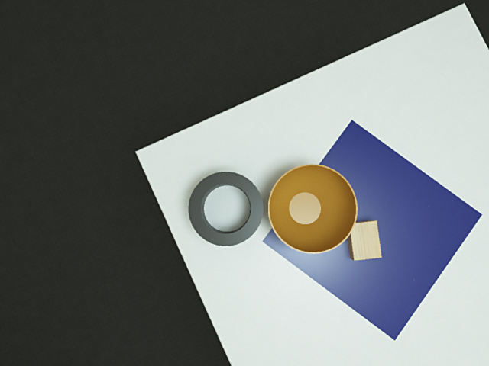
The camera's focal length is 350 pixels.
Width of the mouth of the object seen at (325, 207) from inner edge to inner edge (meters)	0.128
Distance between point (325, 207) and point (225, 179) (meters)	0.173
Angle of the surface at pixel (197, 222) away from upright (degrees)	90
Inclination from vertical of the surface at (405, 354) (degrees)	90
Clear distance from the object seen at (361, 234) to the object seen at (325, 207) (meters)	0.016
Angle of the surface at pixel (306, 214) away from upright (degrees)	90
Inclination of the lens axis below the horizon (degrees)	86
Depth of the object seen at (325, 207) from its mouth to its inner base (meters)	0.063
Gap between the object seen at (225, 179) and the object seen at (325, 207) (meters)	0.007
